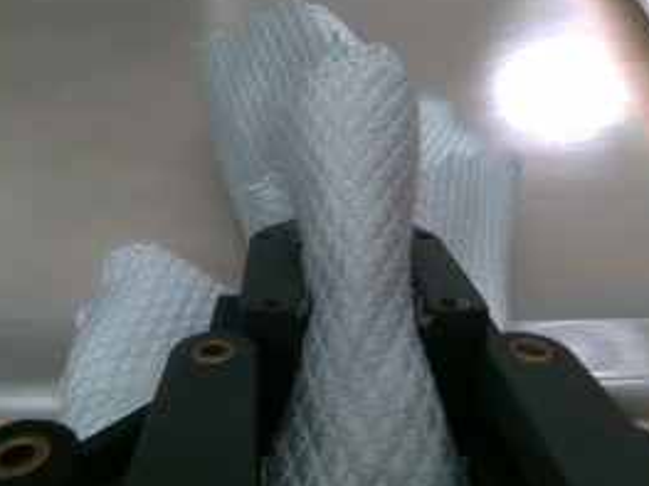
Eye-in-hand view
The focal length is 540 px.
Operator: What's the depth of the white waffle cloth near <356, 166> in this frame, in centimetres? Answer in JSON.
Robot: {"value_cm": 9.0}
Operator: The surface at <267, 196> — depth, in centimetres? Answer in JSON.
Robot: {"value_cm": 11.3}
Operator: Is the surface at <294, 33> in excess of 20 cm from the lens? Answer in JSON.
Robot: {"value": false}
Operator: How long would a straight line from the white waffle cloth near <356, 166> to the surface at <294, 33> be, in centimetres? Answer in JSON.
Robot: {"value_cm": 4.2}
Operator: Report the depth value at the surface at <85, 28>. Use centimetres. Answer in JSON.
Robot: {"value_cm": 19.2}
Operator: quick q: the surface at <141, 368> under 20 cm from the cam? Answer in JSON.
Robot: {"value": true}
